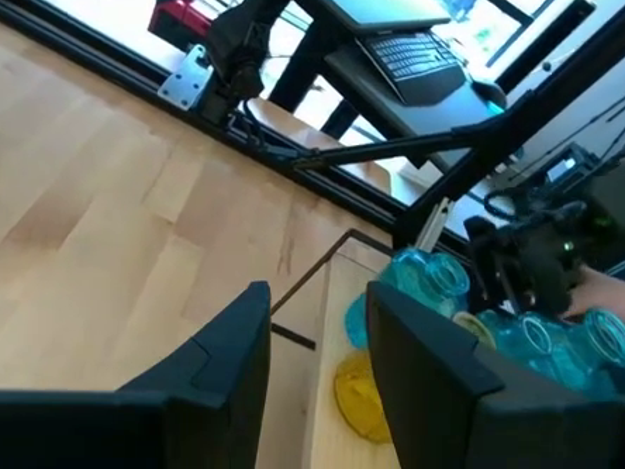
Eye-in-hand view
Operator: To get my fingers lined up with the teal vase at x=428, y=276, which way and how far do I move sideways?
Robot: Right by 9.8 centimetres.
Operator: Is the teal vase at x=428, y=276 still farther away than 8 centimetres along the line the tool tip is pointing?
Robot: Yes.
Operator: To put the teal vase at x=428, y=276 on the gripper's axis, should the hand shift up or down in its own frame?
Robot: Down.
